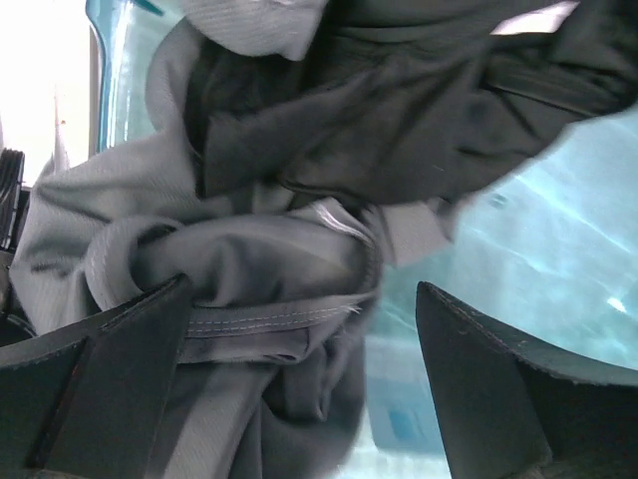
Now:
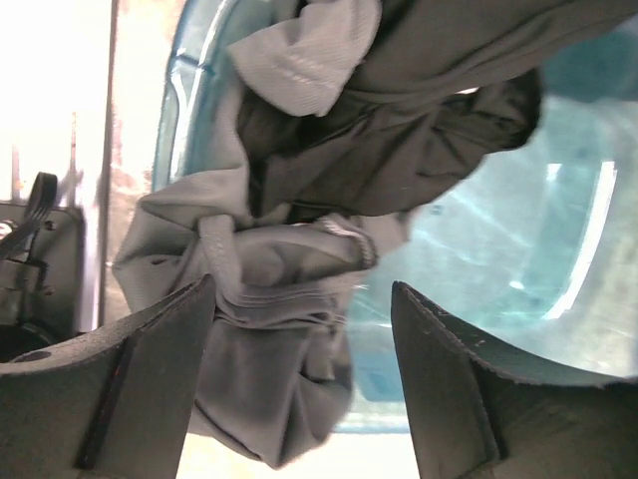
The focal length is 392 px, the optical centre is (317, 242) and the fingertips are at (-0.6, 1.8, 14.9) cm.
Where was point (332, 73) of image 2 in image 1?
out of view
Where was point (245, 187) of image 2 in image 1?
[187, 159]
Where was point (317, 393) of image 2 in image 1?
[292, 439]
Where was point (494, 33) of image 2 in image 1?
out of view
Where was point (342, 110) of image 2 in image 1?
[344, 58]
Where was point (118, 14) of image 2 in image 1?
out of view
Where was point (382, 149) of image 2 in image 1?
[404, 113]
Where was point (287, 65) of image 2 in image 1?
out of view
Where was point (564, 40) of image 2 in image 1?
out of view
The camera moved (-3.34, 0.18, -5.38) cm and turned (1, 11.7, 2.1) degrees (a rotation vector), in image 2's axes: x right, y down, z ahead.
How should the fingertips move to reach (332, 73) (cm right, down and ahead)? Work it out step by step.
Match in image 1: out of view, so can't triangulate
Estimated depth ≈ 14.9 cm
Right of the camera = (x - centre x) · depth / focal length = (332 - 317) · 14.9 / 392 = 0.6 cm
Down from the camera = (y - centre y) · depth / focal length = (73 - 242) · 14.9 / 392 = -6.4 cm
From the fingertips = (right, down, depth) - fingertips = (0.6, -6.4, 14.9) - (-0.6, 1.8, 14.9) = (1.2, -8.2, 0.0) cm
Between the fingers? no
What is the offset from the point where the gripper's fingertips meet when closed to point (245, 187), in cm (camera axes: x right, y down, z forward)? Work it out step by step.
Match in image 1: (187, 159)
Lens distortion: small
Without the rotation = (187, 159) rotated by (-1, -11.7, -2.1) degrees = (88, 165)
Shift in x = 88 - 245 = -157 px
Pixels from centre = 88 - 317 = -229 px
Depth = (focal length · move right - pixels from centre · move ahead) / shift = (392 · (-3.34) - (-229) · (-5.38)) / (-157) = (-1309.28 - 1232.02) / (-157) = -2541.3 / (-157) = 16.2 cm
Right of the camera = (x - centre x) · depth / focal length = (245 - 317) · 16.2 / 392 = -3.0 cm
Down from the camera = (y - centre y) · depth / focal length = (187 - 242) · 16.2 / 392 = -2.3 cm
From the fingertips = (right, down, depth) - fingertips = (-3.0, -2.3, 16.2) - (-0.6, 1.8, 14.9) = (-2.4, -4.1, 1.3) cm
Between the fingers? no
